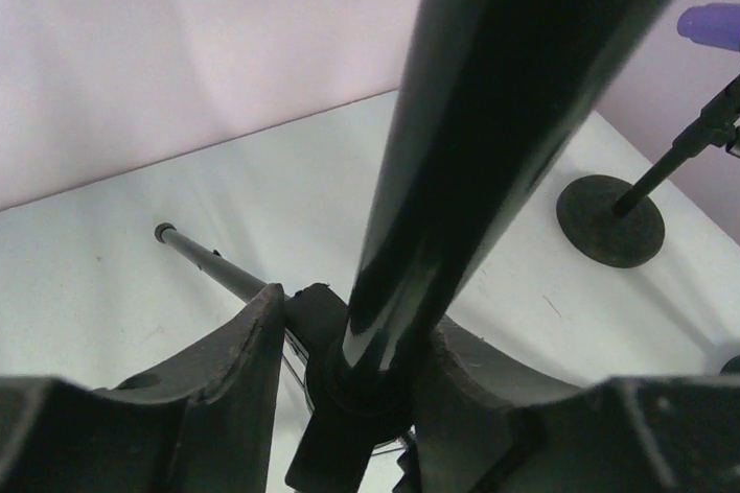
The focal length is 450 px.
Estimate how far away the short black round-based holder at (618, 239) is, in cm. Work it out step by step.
Physical size ≈ 11.0 cm
Edges: (566, 188), (655, 254)
Apparent size = √((655 - 566)² + (254 - 188)²) = 111 px
Distance = focal length · physical size / apparent size = 450 · 11.0 / 111 = 44.6 cm
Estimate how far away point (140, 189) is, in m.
0.443
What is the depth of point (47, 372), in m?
0.347
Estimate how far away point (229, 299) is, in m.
0.395
